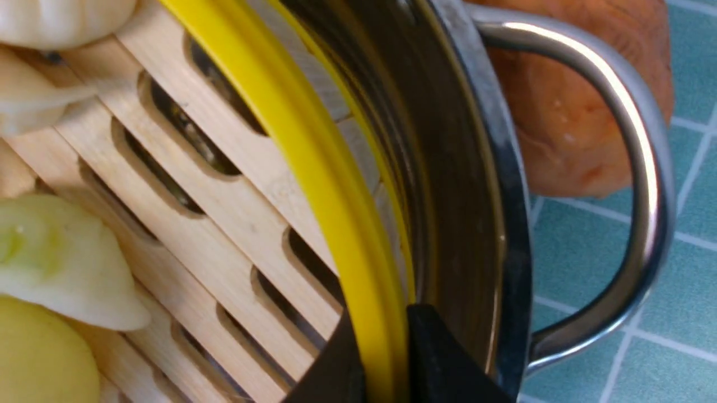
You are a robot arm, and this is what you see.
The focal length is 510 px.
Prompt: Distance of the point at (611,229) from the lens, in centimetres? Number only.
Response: 19.8

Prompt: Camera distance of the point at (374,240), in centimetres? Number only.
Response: 8.3

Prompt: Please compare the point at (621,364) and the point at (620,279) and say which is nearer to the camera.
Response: point at (620,279)

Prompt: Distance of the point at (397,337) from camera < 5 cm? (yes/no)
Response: no

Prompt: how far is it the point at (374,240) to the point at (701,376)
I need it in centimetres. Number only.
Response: 18.0

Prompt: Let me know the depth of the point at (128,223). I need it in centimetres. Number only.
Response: 16.5

